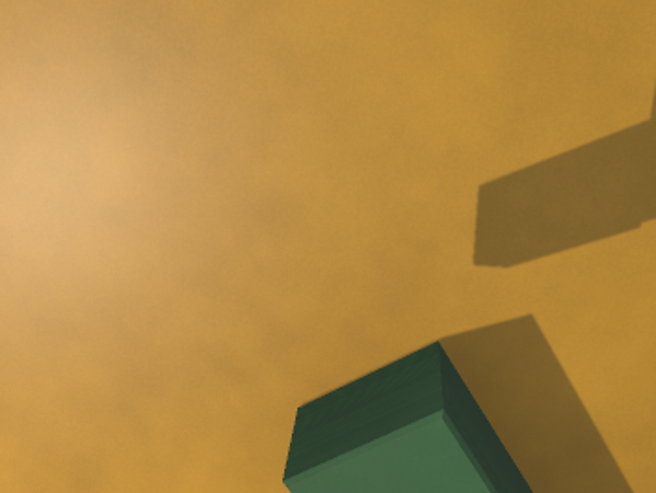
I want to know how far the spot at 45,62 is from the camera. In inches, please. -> 9.1 inches
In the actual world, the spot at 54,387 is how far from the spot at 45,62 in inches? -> 4.4 inches
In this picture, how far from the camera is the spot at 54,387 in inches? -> 10.8 inches
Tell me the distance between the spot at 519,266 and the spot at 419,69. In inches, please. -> 2.7 inches
